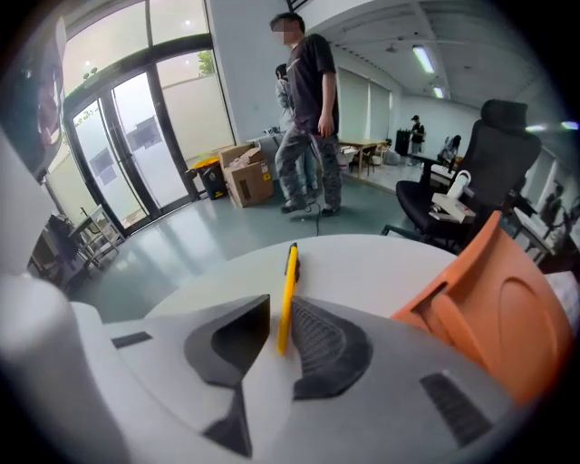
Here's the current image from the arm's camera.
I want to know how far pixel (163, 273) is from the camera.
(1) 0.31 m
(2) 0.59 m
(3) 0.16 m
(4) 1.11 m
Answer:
4
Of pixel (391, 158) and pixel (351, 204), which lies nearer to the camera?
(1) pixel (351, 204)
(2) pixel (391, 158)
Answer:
1
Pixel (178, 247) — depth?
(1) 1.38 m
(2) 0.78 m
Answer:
1
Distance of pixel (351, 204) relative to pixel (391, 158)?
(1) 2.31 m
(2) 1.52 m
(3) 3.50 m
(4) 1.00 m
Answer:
3
